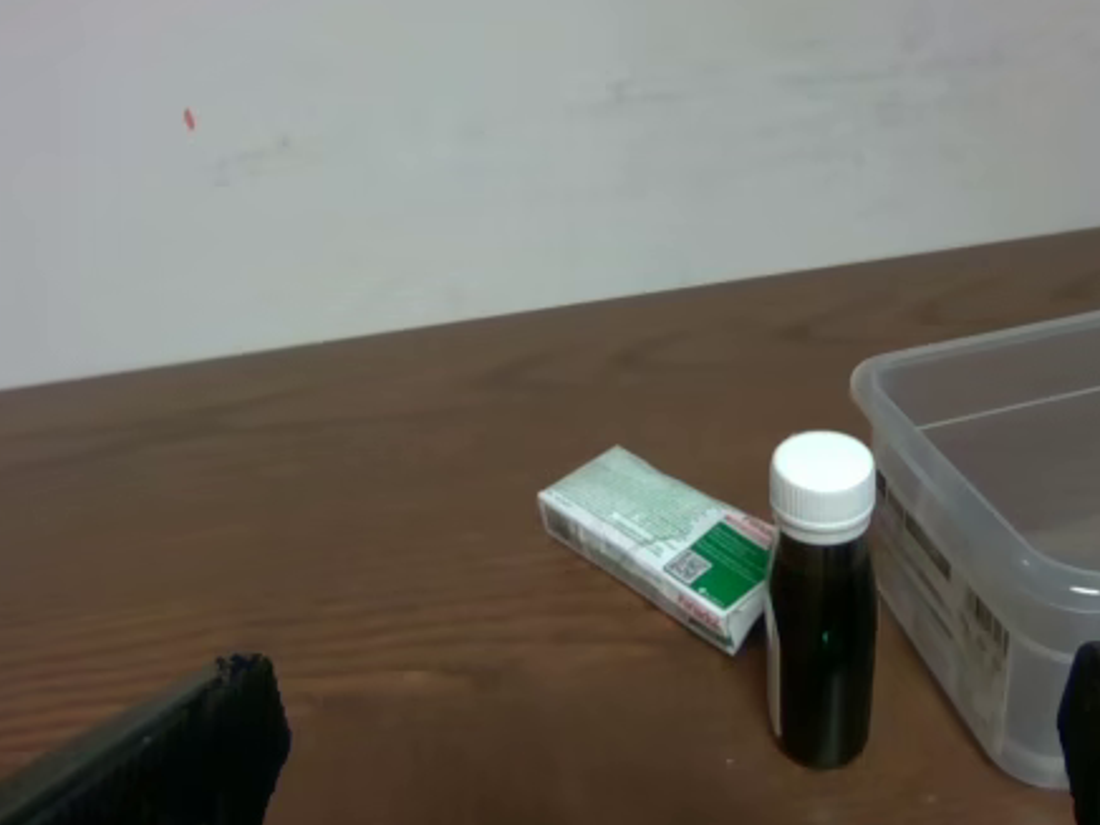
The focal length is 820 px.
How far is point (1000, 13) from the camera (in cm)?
56.2
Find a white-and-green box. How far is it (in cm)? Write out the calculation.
Pixel: (659, 541)
Endpoints: (630, 586), (697, 491)
Size in the image = √((697 − 630)² + (586 − 491)²) = 116 px
True size ≈ 4.9 cm
Depth = focal length × true size / size in the image = 820 × 4.9 / 116 = 34.6 cm
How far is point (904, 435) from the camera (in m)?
0.268
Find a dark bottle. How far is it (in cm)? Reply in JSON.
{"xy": [821, 606], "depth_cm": 24.0}
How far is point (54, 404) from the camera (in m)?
0.571
